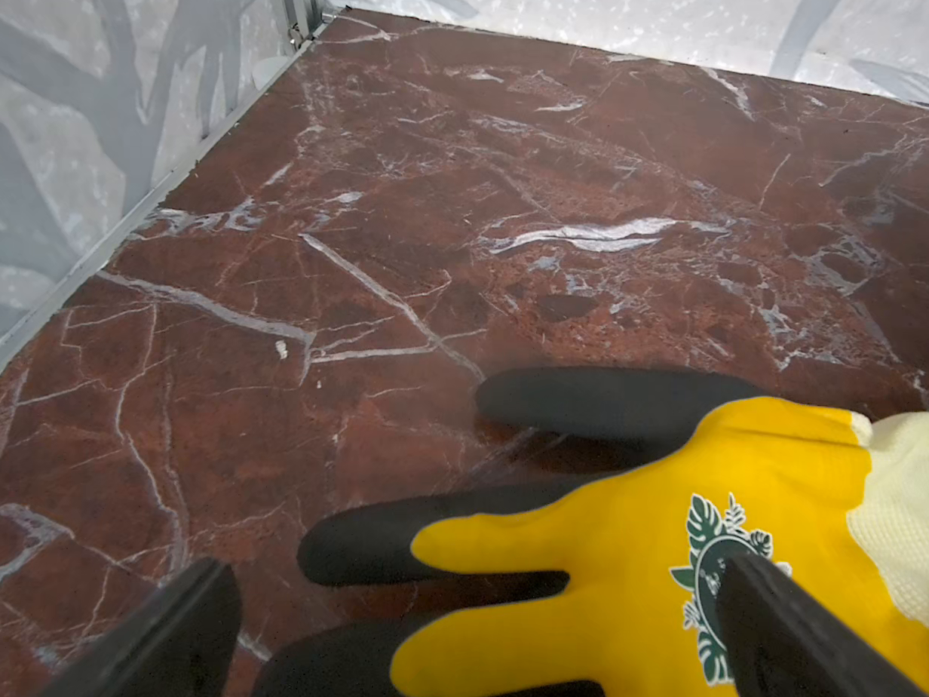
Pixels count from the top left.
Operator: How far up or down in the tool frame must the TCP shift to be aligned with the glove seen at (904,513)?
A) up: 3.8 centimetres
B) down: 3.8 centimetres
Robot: B)
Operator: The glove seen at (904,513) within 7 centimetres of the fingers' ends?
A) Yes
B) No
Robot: B)
